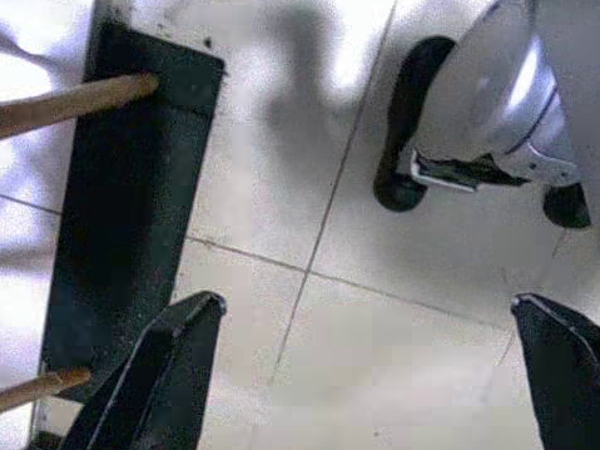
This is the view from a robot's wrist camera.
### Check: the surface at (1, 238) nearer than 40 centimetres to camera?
No.

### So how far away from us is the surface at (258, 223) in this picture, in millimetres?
Roughly 618 millimetres.

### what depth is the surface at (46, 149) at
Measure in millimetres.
Roughly 590 millimetres.

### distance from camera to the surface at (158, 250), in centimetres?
Roughly 62.3 centimetres.

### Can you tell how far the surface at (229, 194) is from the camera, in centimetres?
Roughly 60.9 centimetres.

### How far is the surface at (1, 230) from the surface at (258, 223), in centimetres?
Roughly 29.3 centimetres.

